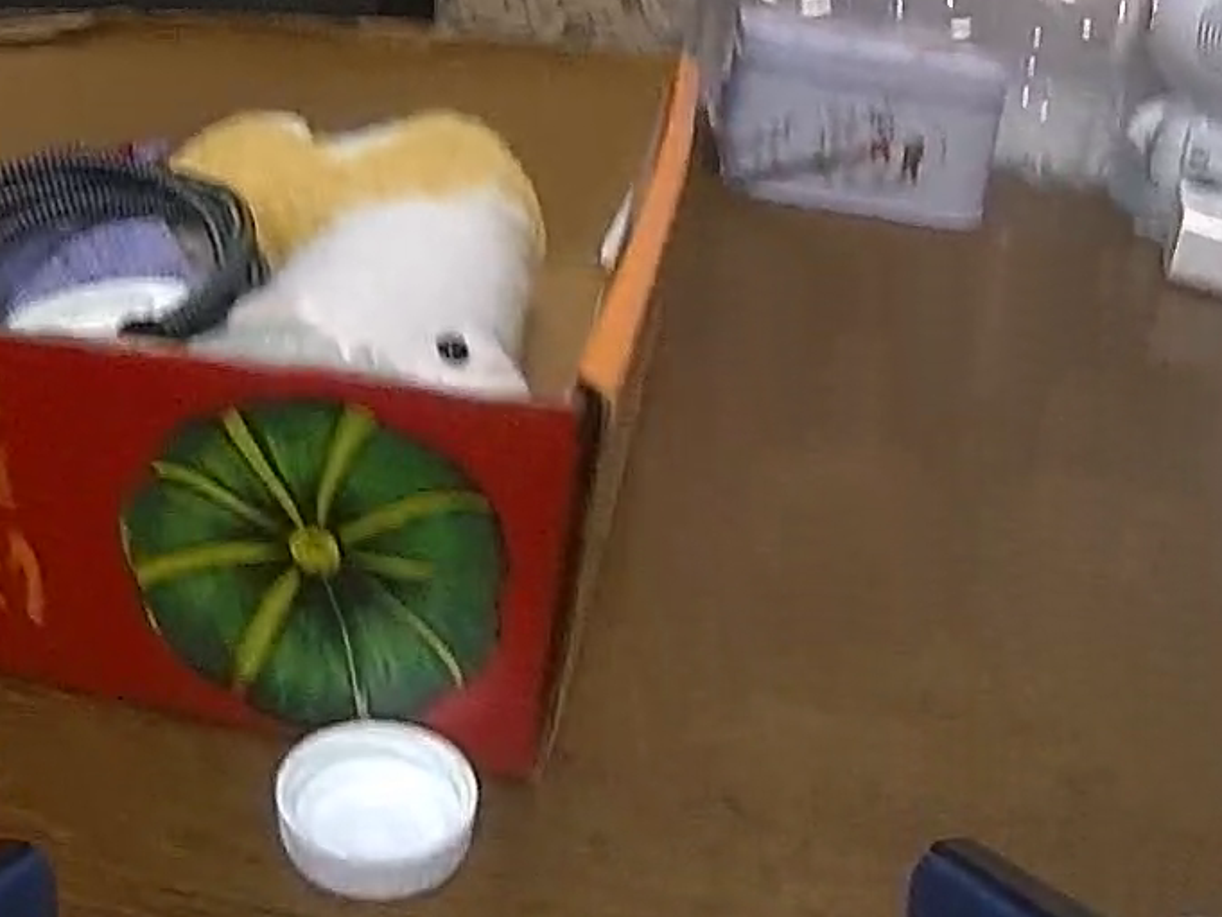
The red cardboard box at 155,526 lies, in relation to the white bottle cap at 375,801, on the left side of it in the image.
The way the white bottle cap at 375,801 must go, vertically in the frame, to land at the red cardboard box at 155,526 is up.
